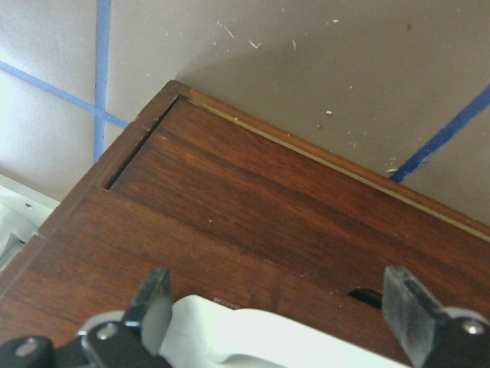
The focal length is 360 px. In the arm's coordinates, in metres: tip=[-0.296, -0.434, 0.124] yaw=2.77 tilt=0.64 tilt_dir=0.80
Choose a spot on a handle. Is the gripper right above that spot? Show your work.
Handle: pixel (230, 338)
Going straight down, the gripper lands at: (276, 270)
Offset right in the image ≈ -0.010 m
Offset up in the image ≈ -0.003 m
Image right, in the arm's axes = (cos(yaw), sin(yaw)) = (cos(2.77), sin(2.77)) = (-0.932, 0.363)
Image up, in the arm's axes = (-sin(yaw), cos(yaw)) = (-0.363, -0.932)
Move = offset right × image right + offset up × image up = -0.010 × (-0.932, 0.363) + (-0.003) × (-0.363, -0.932) = (0.010, -0.001) m
New position = tip + move = (-0.296, -0.434) + (0.010, -0.001) = (-0.286, -0.435) m
Distance to move = √(0.010² + (-0.001)²) = 0.010 m
Lined up (within 0.02 m)? 0.010 < 0.02, so yes
